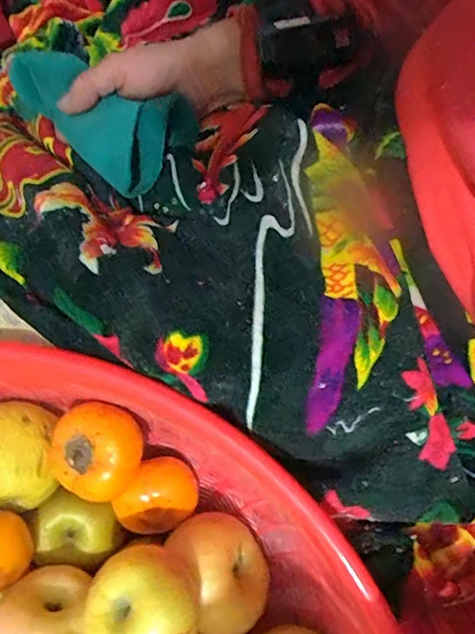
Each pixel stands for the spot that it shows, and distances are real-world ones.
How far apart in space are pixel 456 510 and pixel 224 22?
0.376m

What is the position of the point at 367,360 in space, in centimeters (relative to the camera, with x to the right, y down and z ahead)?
(7.3, 2.5, 26.9)

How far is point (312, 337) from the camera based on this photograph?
0.867ft

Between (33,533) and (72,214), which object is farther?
(33,533)

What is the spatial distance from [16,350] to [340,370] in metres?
0.187

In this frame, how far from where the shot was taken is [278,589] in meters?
0.382

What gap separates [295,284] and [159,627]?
20.7cm

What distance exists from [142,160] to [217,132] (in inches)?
2.35

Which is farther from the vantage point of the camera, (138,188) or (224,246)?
(138,188)

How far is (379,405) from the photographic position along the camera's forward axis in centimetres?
26.7

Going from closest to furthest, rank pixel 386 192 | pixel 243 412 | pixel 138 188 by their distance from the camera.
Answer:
pixel 243 412, pixel 386 192, pixel 138 188

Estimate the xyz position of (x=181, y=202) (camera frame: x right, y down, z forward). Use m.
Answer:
(-0.041, -0.084, 0.355)

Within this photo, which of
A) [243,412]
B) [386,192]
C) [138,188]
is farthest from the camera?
[138,188]

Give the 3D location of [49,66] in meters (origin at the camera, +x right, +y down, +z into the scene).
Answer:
(-0.146, -0.196, 0.384)

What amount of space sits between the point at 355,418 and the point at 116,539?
0.222m

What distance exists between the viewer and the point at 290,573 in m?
0.364

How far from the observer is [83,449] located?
1.055 ft

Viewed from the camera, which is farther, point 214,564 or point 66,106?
point 66,106

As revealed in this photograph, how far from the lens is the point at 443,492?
0.276 m

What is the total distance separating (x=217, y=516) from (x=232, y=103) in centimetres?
31.6

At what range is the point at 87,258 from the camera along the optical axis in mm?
278

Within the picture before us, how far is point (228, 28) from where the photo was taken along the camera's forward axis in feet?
1.195

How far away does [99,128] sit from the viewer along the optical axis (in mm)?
350
